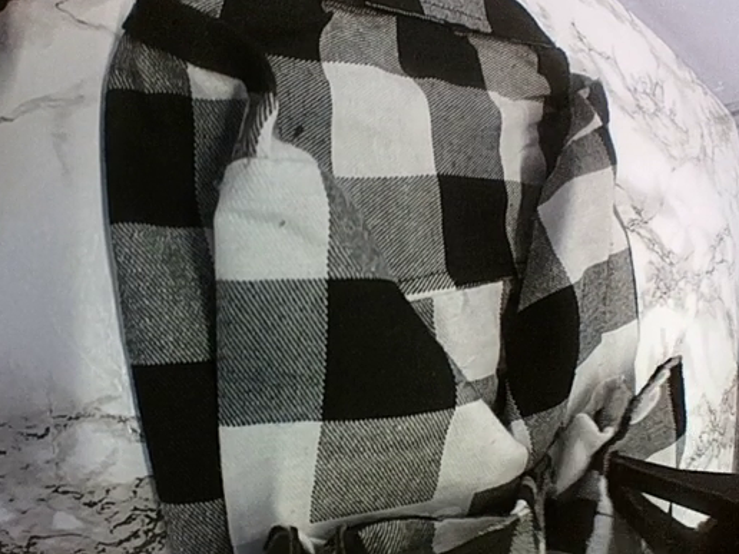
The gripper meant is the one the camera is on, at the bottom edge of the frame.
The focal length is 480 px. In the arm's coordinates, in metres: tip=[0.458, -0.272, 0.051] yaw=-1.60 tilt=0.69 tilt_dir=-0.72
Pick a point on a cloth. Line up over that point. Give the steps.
Cloth: at (322, 334)
Spot straight below the gripper: (267, 512)
Gap right in the picture ≈ 0.011 m
Gap up in the picture ≈ 0.047 m
Picture right, in the arm's axes = (cos(yaw), sin(yaw)) = (cos(-1.60), sin(-1.60)) = (-0.029, -1.000)
Picture up, in the arm's axes = (-sin(yaw), cos(yaw)) = (1.000, -0.029)
Move = gap right · picture right + gap up · picture up = 0.011 · (-0.029, -1.000) + 0.047 · (1.000, -0.029) = (0.047, -0.012) m
Target = tip + move = (0.458, -0.272) + (0.047, -0.012) = (0.505, -0.284) m
Length of the move = √(0.047² + (-0.012)²) = 0.049 m
Lined up already (within 0.02 m)? 0.049 ≥ 0.02, so no
